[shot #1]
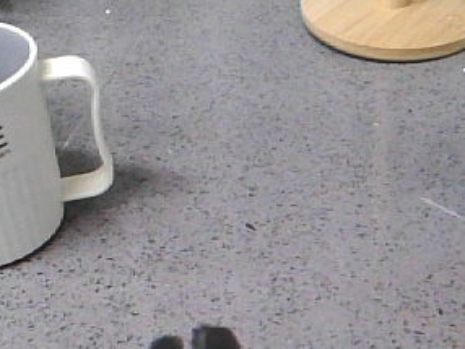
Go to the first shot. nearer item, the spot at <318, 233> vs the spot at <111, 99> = spot at <318, 233>
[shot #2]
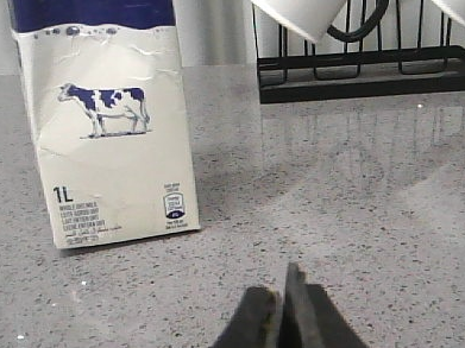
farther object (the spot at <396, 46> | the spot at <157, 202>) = spot at <396, 46>
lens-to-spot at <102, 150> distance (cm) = 29.2
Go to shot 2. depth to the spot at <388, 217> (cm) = 32.0
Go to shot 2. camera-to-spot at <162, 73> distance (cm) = 28.3
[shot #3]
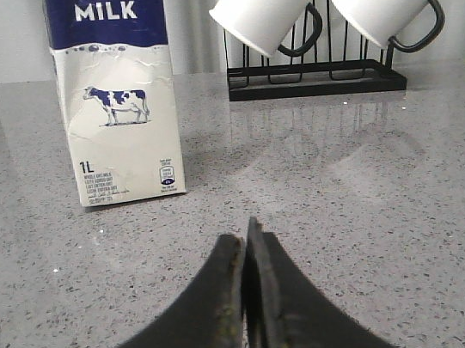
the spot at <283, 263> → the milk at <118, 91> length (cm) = 21.7
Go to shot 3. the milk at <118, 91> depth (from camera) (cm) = 27.6
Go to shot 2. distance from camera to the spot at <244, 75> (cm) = 65.5
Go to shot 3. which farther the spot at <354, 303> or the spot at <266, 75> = spot at <266, 75>
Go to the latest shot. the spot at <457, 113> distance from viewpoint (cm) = 44.6
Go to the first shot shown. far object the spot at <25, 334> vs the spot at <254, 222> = spot at <254, 222>
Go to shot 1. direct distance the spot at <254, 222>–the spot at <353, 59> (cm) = 17.3
